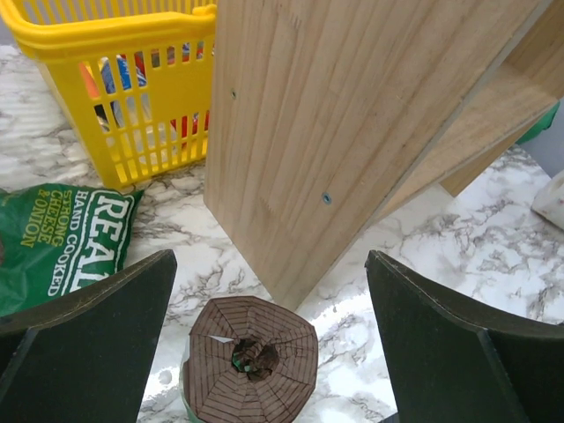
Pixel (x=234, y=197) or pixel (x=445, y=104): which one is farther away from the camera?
pixel (x=234, y=197)
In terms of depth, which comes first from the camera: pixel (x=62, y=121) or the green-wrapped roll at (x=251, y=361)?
green-wrapped roll at (x=251, y=361)
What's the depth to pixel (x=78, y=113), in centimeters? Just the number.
32.4
